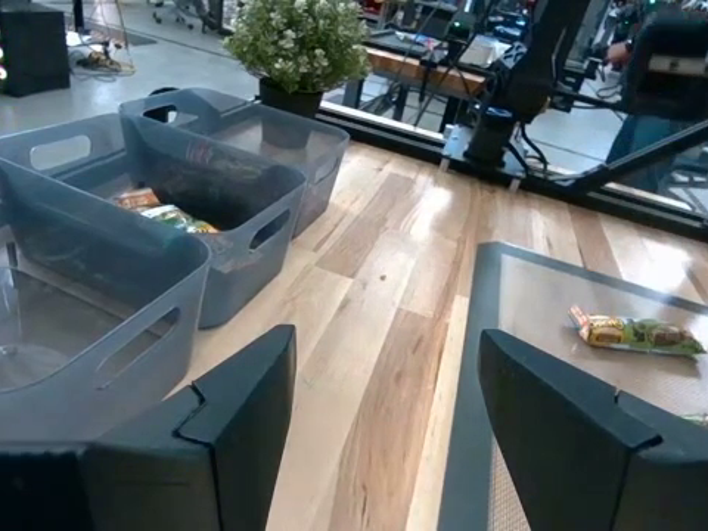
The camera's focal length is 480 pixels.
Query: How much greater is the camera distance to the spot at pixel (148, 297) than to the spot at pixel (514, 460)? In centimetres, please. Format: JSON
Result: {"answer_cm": 22.2}
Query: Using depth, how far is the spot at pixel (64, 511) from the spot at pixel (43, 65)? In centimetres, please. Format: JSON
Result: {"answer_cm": 330.0}
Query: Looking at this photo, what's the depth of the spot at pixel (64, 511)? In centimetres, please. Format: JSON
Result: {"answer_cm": 3.4}
